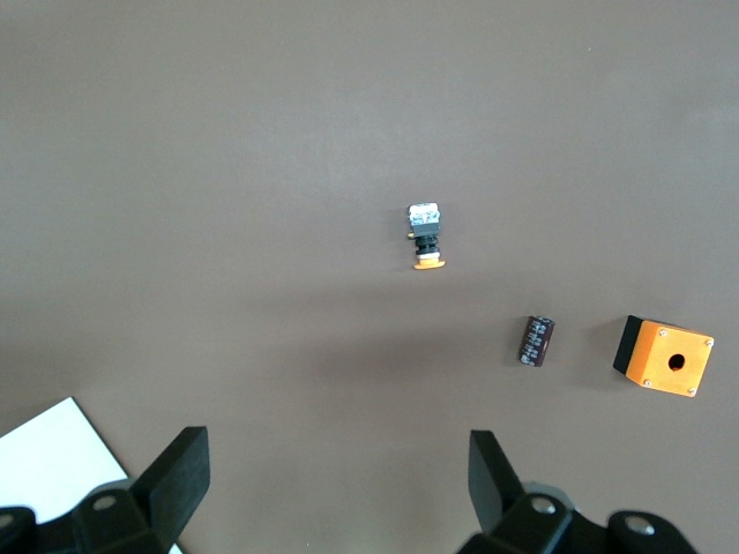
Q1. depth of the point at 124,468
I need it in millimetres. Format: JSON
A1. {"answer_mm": 618}

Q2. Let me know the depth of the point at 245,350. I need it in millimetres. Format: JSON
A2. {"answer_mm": 593}

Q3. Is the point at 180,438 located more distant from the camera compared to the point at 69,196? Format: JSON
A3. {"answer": false}

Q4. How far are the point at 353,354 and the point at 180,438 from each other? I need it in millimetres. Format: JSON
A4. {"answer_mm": 460}

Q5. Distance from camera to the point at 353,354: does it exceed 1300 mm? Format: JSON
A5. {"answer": false}

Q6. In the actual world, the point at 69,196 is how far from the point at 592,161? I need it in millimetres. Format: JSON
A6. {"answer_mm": 661}

